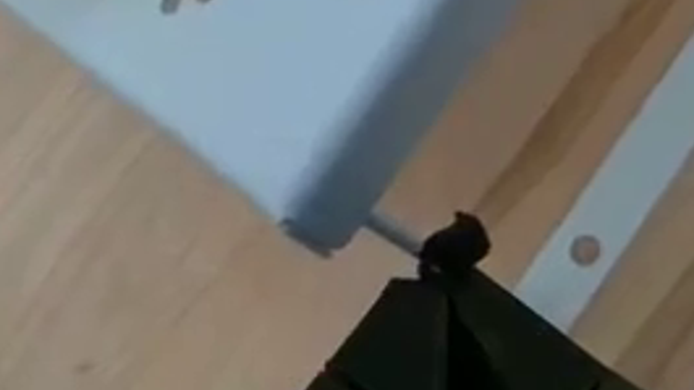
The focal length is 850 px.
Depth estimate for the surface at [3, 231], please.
It's 0.274m away.

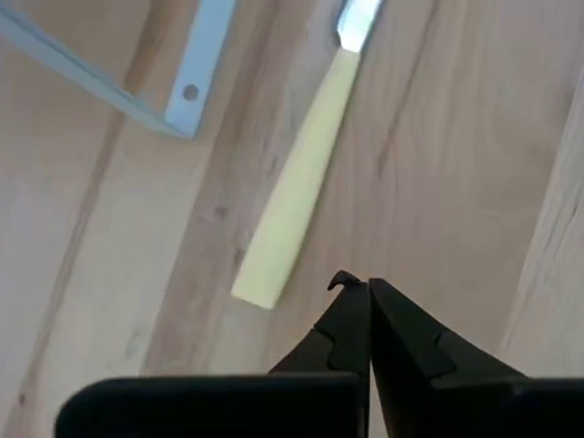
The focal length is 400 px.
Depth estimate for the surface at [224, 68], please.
It's 0.169m away.

